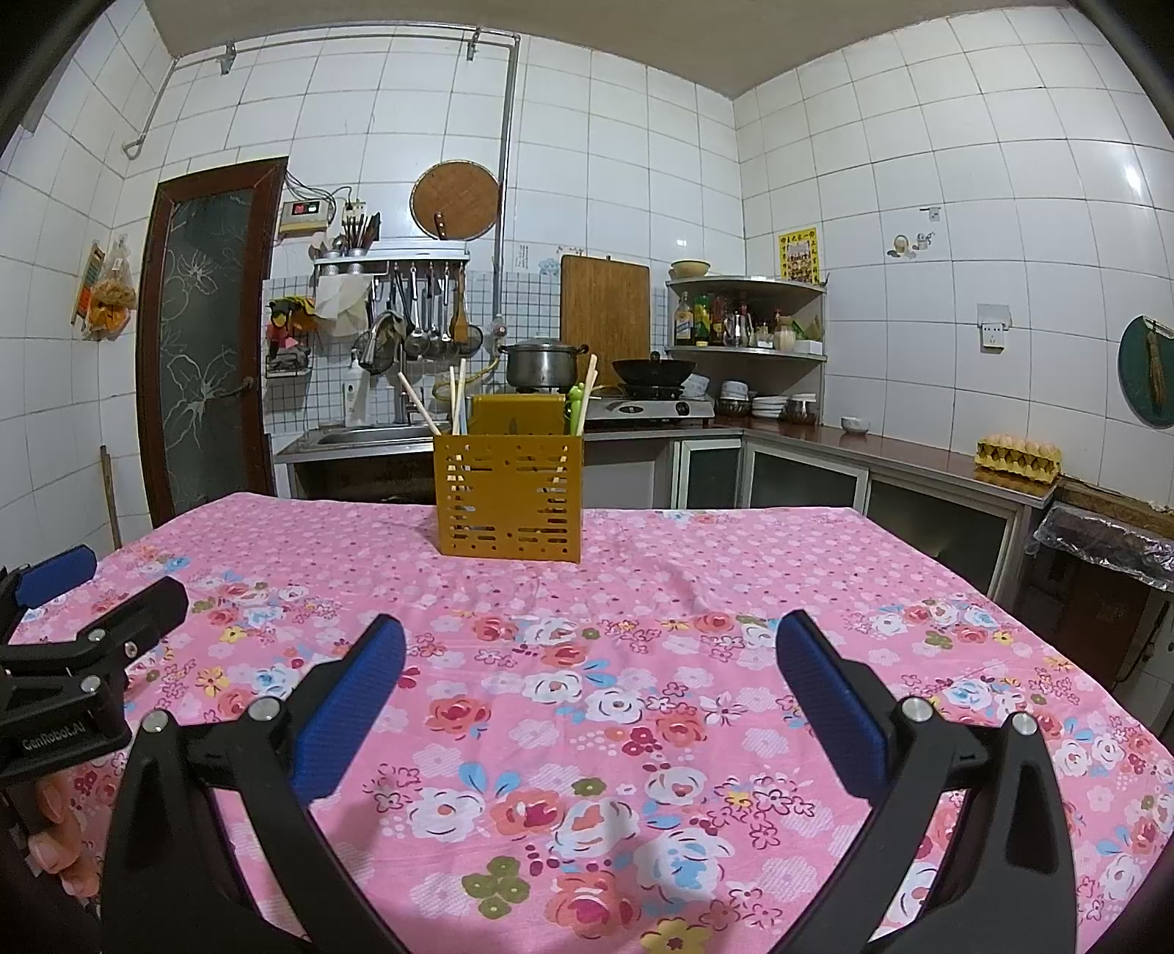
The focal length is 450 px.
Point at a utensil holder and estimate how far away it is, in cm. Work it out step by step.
Pixel: (507, 492)
Edge pixels: (436, 497), (581, 499)
Span in pixels = sqrt((581 - 436)^2 + (499 - 497)^2) = 145 px
Actual span ≈ 15.1 cm
Distance from the camera = focal length * actual span / span in pixels = 450 * 15.1 / 145 = 46.9 cm
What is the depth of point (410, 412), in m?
1.50
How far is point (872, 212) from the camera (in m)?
1.40
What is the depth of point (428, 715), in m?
0.23
